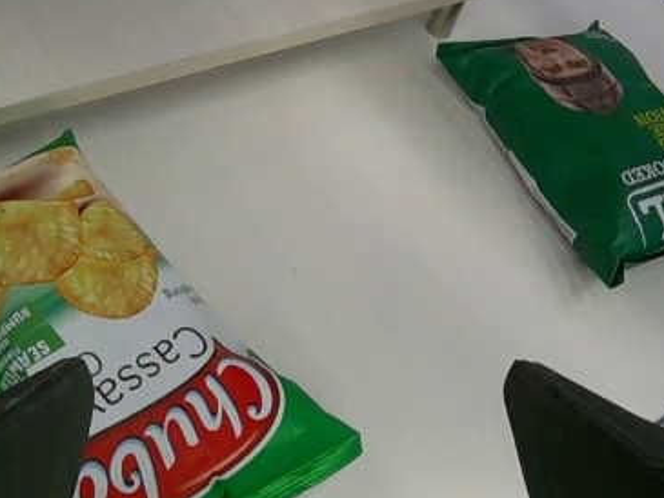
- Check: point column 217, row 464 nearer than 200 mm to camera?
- no
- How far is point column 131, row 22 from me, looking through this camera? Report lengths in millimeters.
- around 488 mm
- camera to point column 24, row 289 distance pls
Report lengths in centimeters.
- around 34.6 cm
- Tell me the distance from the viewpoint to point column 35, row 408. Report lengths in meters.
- around 0.114 m
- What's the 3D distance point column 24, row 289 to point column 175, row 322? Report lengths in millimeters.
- around 76 mm
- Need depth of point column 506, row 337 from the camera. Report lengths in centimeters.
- around 50.5 cm
